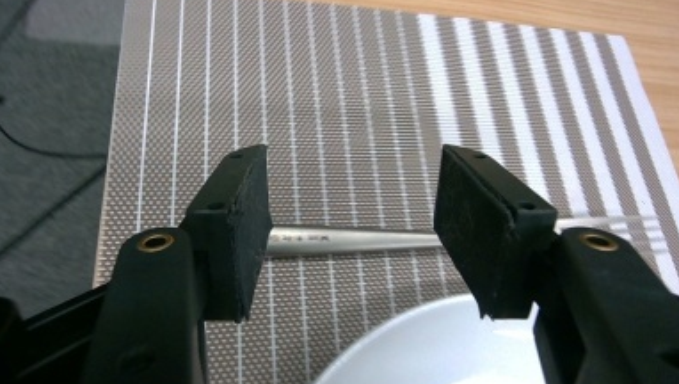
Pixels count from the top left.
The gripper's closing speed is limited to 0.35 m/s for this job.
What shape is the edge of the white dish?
The visible edge of the white dish is curved, like part of a circle.
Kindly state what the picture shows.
The picture shows a black gripper positioned over a silver fork on a striped placemat, beside a white dish.
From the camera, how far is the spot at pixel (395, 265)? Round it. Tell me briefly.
Somewhere near 17 cm.
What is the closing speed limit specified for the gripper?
0.35 m/s
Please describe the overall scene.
A striped woven placemat lies on a light wooden surface, with a metal fork and part of a white dish on it. Two black gripper fingers reach in from the lower corners, on either side of the fork's handle. A dark grey area with a black cable is visible at the left.
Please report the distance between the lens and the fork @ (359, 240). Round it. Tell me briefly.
Its depth is about 17 cm.
